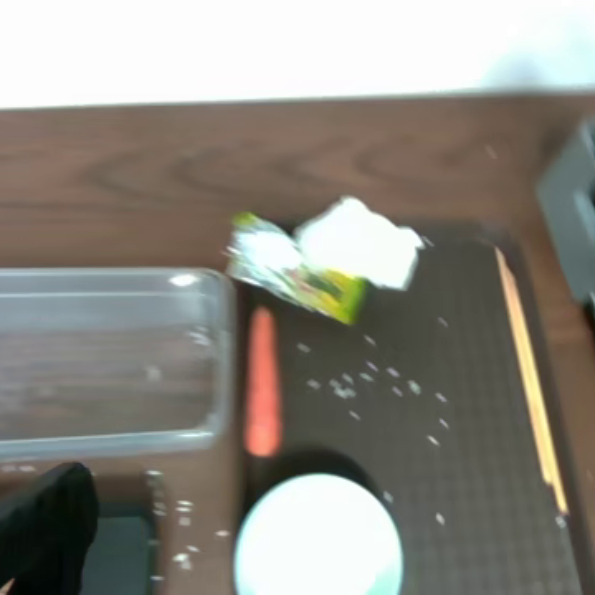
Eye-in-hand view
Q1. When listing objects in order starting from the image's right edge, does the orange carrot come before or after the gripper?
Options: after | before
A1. after

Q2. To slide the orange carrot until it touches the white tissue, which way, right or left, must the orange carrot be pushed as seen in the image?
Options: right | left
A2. right

